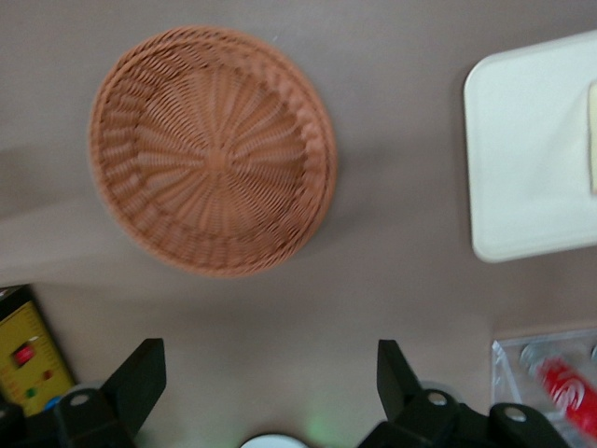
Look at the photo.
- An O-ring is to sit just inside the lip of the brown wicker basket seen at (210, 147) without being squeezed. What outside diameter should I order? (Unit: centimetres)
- ~27.9 centimeters
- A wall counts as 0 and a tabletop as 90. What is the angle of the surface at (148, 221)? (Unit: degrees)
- ~35 degrees
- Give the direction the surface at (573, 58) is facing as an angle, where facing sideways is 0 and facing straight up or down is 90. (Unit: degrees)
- ~90 degrees
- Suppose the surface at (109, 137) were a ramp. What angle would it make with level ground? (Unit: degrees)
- ~58 degrees
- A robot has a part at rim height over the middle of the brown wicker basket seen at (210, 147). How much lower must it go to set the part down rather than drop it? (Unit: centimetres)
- ~5.0 centimeters
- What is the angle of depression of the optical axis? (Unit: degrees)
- ~69 degrees
